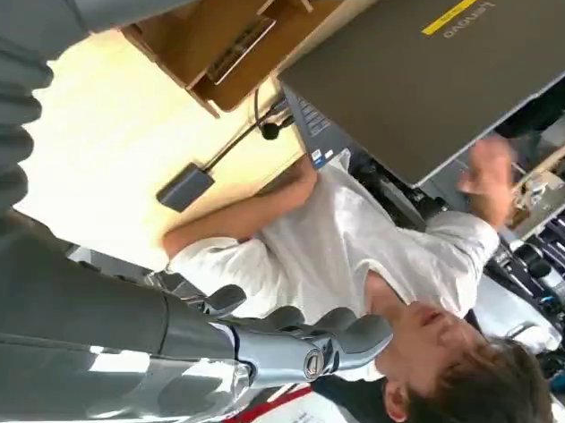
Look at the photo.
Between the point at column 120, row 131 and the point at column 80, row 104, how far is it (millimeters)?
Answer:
About 55 millimeters, straight-line.
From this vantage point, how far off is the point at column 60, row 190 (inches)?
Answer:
Roughly 17.0 inches from the viewpoint.
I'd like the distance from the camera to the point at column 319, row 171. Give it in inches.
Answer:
Somewhere near 28.5 inches.
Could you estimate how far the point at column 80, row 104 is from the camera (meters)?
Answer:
Looks like 0.372 meters.
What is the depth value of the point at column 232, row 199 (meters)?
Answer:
Around 0.644 meters.
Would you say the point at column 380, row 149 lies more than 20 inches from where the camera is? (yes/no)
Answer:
No.
